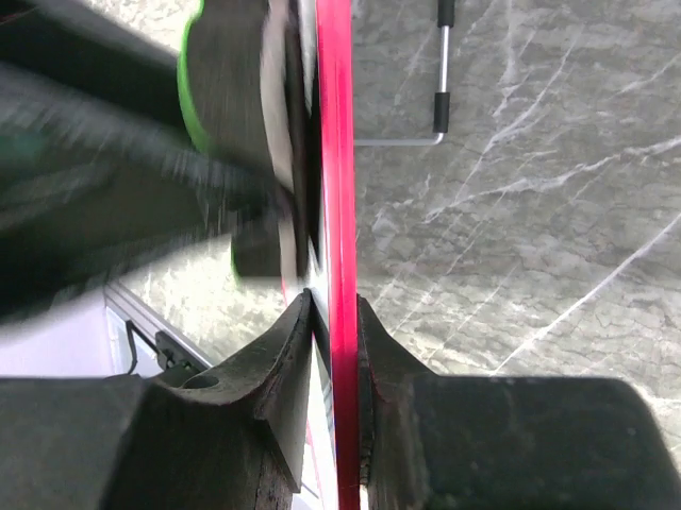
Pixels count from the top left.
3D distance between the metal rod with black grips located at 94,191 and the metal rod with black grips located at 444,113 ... 0.242 meters
